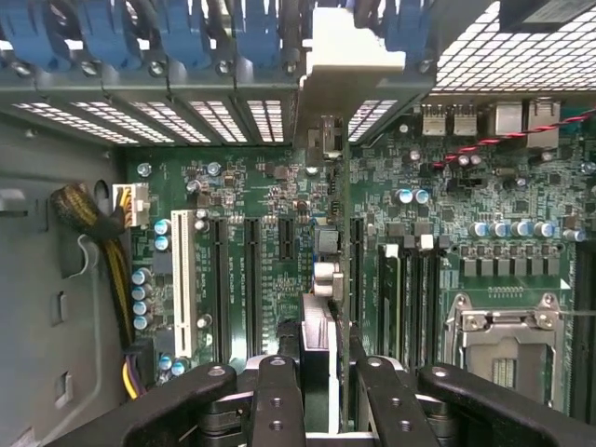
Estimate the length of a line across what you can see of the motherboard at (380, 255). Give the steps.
True size ≈ 27.4 cm
Edges: (131, 240), (575, 268)
Size in the image = √((575 − 131)² + (268 − 240)²) = 445 px
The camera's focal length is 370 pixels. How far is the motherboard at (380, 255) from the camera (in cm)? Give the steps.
Distance from the camera = focal length × true size ÷ size in the image = 370 × 27.4 ÷ 445 = 22.8 cm
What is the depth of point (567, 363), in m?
0.230
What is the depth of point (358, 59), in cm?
8.9
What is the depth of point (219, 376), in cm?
10.1
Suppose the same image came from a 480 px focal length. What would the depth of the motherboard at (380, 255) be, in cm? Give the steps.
Distance from the camera = focal length × true size ÷ size in the image = 480 × 27.4 ÷ 445 = 29.6 cm
